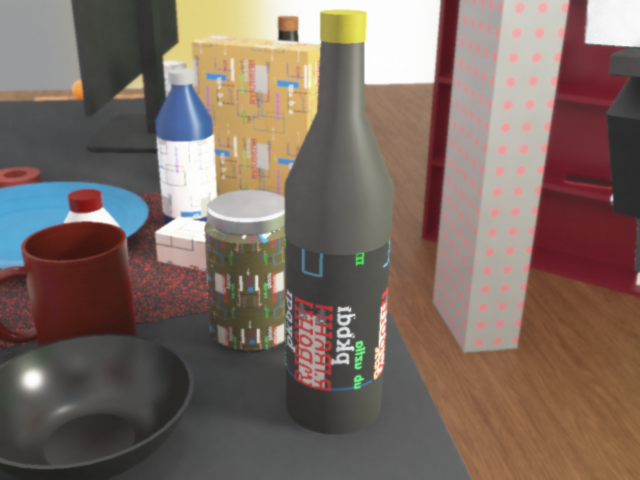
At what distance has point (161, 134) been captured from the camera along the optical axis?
839mm

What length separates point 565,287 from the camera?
2394mm

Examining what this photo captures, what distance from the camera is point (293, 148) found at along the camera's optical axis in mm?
904

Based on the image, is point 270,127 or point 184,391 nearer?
point 184,391

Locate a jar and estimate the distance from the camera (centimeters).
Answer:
(246,269), 59.4 centimeters

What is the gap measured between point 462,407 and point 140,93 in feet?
12.535

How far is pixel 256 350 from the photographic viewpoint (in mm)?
629

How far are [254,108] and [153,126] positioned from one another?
0.388m

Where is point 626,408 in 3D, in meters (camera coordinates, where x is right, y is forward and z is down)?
(0.777, 1.800, 0.427)

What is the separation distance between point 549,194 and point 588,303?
1.502 ft

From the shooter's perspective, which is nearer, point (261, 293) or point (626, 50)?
point (626, 50)

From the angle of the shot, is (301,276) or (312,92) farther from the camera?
(312,92)

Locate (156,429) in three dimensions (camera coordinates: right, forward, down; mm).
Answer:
(-120, 523, 139)

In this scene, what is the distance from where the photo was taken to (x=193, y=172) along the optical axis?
85.1 centimetres

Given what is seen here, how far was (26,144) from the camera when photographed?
1.203 meters

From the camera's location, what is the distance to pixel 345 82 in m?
0.449

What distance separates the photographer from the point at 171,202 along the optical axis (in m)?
0.869

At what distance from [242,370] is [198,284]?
0.167 metres
